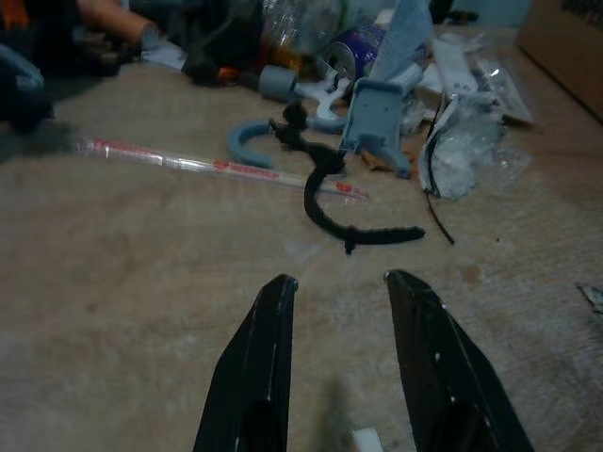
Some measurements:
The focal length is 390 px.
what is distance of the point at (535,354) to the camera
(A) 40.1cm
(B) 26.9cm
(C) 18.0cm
(C)
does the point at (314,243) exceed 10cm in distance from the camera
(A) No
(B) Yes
(B)
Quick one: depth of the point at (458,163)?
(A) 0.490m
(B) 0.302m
(B)
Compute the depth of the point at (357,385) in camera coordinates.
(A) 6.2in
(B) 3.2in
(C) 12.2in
(A)
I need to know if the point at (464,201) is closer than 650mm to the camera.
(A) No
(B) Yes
(B)
